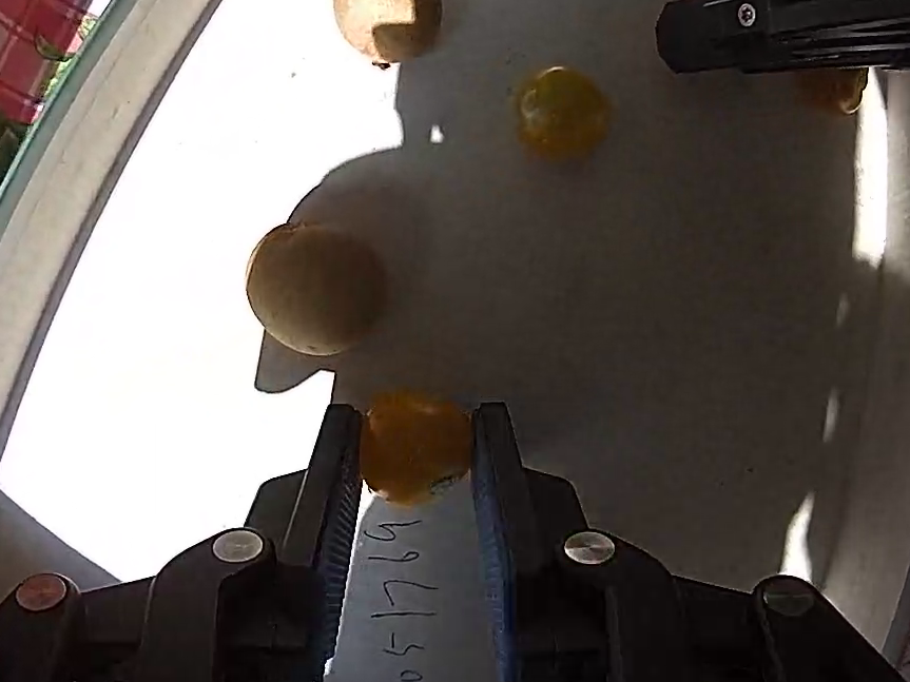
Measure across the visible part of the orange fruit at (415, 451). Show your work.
Real size ~ 2.1 cm
Opposite edges: (408, 505), (423, 394)
Apparent size = sqrt((423 - 408)**2 + (505 - 394)**2) = 112 px
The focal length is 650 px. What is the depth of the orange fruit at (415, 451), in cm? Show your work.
Depth = focal length * real size / apparent size = 650 * 2.1 / 112 = 12.2 cm
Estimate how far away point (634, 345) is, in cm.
14.0
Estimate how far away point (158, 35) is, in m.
0.139
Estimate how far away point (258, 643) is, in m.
0.065
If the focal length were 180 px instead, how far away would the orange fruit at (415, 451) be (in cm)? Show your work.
Depth = focal length * real size / apparent size = 180 * 2.1 / 112 = 3.4 cm
